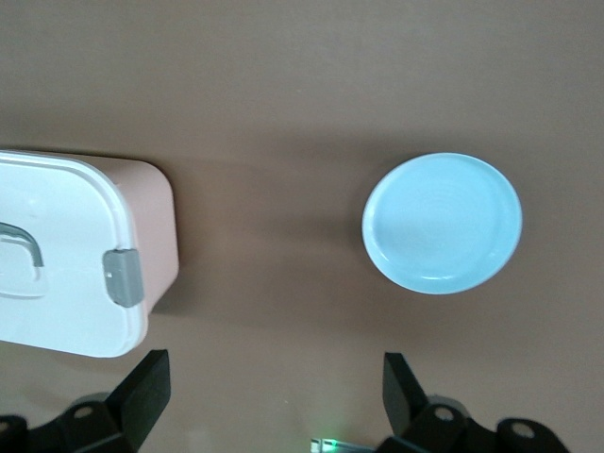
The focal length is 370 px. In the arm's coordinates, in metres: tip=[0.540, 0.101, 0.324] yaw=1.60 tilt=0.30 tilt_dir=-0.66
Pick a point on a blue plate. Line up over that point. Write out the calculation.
Blue plate: at (441, 223)
Going straight down, the gripper lands at: (342, 188)
Gap right in the picture ≈ 0.125 m
Gap up in the picture ≈ -0.040 m
Picture right, in the arm's axes = (cos(yaw), sin(yaw)) = (cos(1.60), sin(1.60)) = (-0.029, 1.000)
Picture up, in the arm's axes = (-sin(yaw), cos(yaw)) = (-1.000, -0.029)
Move = gap right × picture right + gap up × picture up = 0.125 × (-0.029, 1.000) + (-0.040) × (-1.000, -0.029) = (0.036, 0.126) m
Goal = tip + move = (0.540, 0.101) + (0.036, 0.126) = (0.576, 0.227) m
Length of the move = √(0.036² + 0.126²) = 0.131 m
Lined up before moving (within 0.02 m)? 0.131 ≥ 0.02, so no
